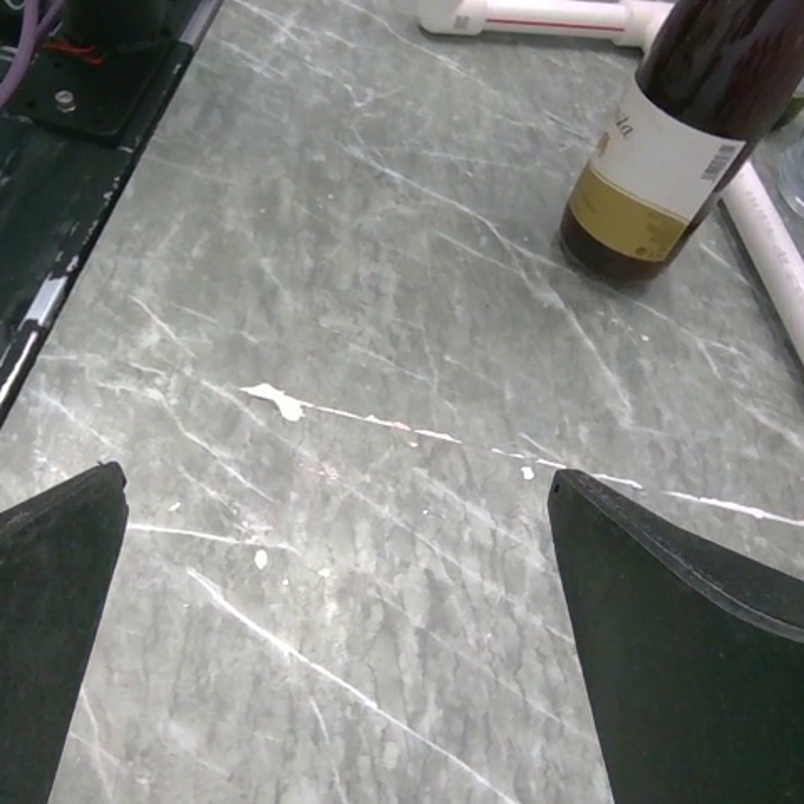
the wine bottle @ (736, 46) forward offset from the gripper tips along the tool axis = 249 mm
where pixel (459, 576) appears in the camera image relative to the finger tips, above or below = below
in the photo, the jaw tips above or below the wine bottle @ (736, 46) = below
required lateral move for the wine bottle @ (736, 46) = right
